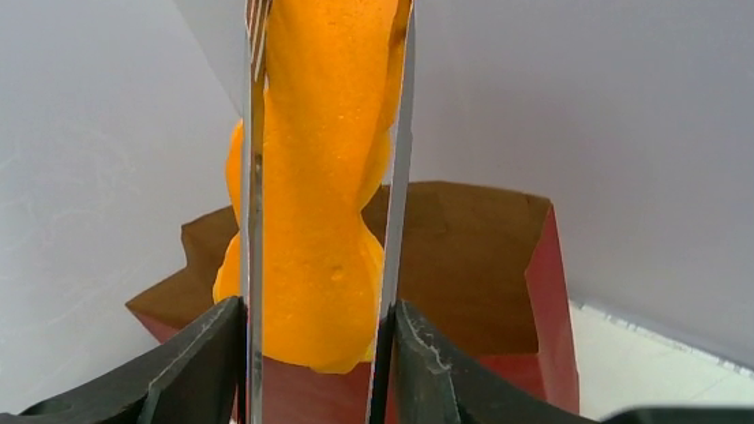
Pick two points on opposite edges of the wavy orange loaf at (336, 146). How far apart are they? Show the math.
Physical size: about 3.8 cm
Edges: (263, 146), (389, 146)
Size in pixels = 389 - 263 = 126 px
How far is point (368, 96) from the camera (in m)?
0.155
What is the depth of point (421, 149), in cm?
56.7
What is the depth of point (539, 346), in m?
0.284
